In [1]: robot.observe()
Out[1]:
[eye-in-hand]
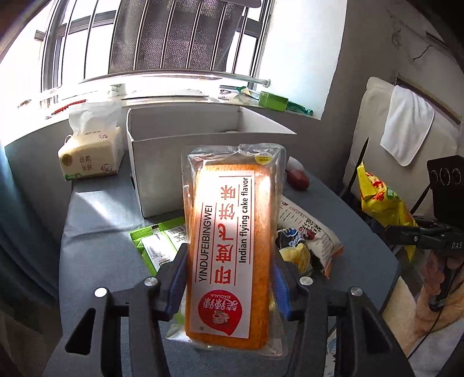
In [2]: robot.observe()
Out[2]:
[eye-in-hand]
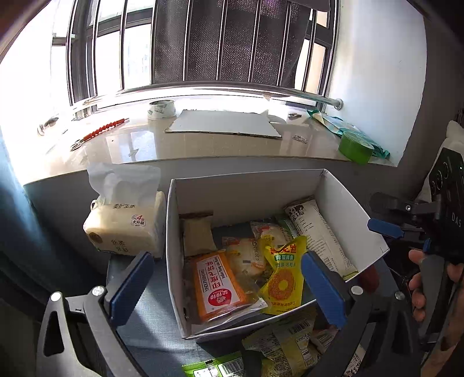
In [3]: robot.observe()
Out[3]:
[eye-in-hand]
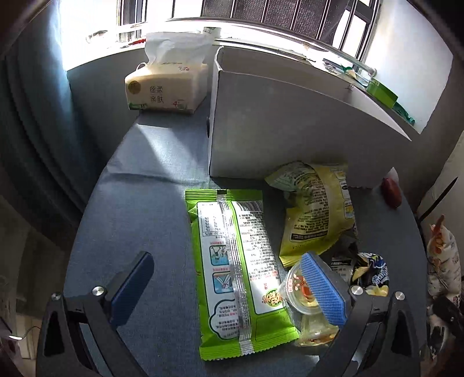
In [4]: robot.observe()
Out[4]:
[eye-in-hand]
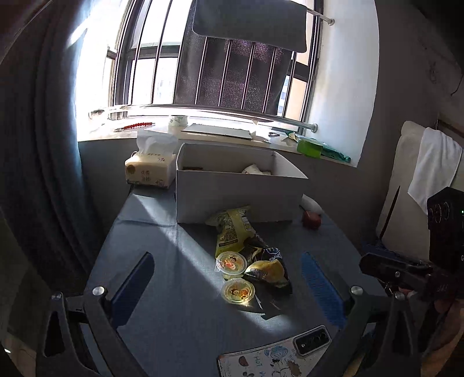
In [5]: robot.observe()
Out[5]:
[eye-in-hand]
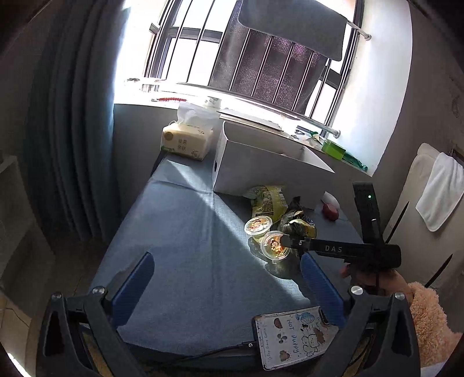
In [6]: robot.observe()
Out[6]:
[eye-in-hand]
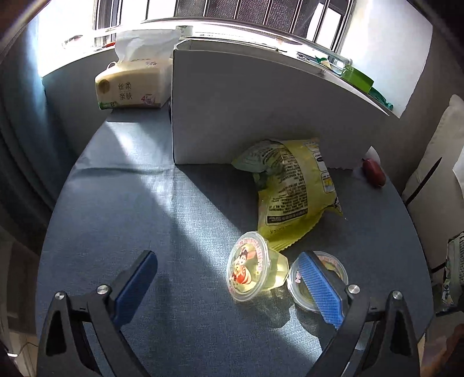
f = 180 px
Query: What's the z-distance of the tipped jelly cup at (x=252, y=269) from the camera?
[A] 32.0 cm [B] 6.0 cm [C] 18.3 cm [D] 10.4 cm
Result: D
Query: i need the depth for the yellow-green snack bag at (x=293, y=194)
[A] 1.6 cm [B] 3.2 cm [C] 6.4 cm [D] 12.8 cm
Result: D
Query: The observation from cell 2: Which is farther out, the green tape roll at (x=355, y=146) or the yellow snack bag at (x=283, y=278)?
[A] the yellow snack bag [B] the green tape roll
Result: B
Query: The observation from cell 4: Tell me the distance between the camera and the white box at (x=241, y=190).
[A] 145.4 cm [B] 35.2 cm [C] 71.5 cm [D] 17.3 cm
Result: B
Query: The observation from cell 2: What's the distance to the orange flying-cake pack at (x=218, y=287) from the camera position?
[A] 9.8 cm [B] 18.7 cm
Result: B
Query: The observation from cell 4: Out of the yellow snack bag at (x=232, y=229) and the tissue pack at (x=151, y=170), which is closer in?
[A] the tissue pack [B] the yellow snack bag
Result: B
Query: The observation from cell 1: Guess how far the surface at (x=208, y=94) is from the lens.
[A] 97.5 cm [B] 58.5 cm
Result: B
